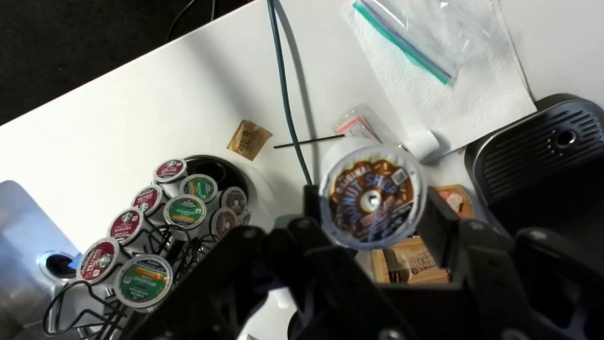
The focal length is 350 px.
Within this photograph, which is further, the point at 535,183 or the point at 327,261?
the point at 535,183

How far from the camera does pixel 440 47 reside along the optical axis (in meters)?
0.500

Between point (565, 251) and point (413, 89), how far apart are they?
1.495ft

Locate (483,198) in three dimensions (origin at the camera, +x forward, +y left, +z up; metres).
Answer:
(0.571, -0.296, -0.044)

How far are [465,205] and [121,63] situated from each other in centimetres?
137.7

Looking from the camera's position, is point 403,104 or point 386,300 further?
point 403,104

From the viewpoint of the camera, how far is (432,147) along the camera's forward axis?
0.547 meters

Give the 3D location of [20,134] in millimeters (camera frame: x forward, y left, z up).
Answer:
(587, 481, 62)

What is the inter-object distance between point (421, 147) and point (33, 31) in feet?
5.166

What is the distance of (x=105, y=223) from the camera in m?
0.660

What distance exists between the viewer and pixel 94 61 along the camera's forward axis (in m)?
1.392

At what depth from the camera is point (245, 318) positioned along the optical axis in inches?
4.45

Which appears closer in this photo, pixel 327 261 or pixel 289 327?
pixel 327 261

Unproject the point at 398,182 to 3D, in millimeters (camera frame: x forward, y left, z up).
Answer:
(145, -39, -5)

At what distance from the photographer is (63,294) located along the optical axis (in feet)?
1.115

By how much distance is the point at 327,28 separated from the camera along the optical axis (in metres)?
0.496

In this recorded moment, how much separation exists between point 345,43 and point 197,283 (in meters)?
0.473

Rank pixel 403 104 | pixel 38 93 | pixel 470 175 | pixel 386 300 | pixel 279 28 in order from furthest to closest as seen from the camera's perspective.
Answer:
pixel 38 93
pixel 470 175
pixel 403 104
pixel 279 28
pixel 386 300

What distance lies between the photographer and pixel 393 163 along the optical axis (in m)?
0.143

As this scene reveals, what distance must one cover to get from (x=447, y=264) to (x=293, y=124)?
0.449 metres

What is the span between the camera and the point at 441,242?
0.137 meters

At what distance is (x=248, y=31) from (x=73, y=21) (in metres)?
1.218

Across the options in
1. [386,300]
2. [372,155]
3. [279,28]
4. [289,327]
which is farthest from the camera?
[289,327]
